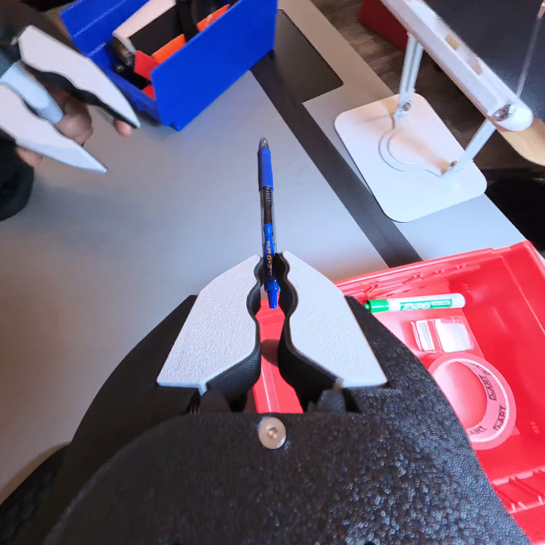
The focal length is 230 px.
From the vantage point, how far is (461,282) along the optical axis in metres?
0.291

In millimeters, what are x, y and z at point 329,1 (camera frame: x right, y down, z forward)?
(402, -1903, 1606)

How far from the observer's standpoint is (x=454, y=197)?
1.126 ft

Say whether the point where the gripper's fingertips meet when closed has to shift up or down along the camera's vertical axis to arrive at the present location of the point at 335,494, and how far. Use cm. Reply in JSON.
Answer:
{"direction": "down", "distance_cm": 4.9}

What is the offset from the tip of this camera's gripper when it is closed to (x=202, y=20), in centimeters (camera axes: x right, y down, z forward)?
(-12.2, -43.3, 25.6)

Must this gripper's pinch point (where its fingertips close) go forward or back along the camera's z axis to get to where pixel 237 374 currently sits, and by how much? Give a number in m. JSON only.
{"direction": "back", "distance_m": 0.076}

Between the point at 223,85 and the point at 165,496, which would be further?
the point at 223,85

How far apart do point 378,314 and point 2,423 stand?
0.496m

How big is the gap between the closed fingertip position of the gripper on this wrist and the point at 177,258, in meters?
0.240

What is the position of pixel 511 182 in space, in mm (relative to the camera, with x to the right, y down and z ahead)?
(1141, -431, 1093)

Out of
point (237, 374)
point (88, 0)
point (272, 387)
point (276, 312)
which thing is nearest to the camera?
point (237, 374)

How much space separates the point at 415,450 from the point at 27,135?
0.282m

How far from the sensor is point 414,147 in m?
0.364

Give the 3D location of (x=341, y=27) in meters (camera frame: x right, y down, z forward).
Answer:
(0.461, -1.631, 1.525)

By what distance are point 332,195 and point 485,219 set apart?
8.80 inches

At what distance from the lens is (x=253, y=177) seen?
1.223 feet

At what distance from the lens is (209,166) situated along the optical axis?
382 mm

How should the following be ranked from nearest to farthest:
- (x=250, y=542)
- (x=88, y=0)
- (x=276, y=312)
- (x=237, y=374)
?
(x=250, y=542)
(x=237, y=374)
(x=276, y=312)
(x=88, y=0)

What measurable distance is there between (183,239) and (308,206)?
0.648ft

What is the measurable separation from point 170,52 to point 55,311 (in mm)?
454

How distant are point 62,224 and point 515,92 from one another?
565mm

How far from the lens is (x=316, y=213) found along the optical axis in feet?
1.150

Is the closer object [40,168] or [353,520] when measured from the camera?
[353,520]

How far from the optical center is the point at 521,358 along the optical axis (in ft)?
0.804

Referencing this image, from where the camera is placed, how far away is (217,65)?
375mm

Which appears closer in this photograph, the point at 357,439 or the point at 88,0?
the point at 357,439

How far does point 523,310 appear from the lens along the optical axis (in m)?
0.231
